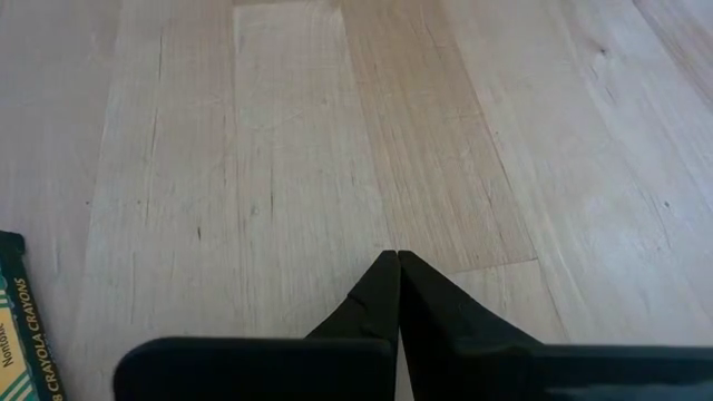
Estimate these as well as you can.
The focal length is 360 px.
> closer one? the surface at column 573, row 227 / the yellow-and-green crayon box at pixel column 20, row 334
The yellow-and-green crayon box at pixel column 20, row 334.
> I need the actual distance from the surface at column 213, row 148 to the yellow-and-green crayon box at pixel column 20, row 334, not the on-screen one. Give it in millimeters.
About 87 mm.
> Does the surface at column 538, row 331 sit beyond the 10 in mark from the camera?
No.
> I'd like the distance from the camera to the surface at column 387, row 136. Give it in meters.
About 0.158 m.
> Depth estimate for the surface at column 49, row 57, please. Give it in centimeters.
About 16.8 cm.
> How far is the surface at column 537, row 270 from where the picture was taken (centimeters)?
About 13.0 cm.
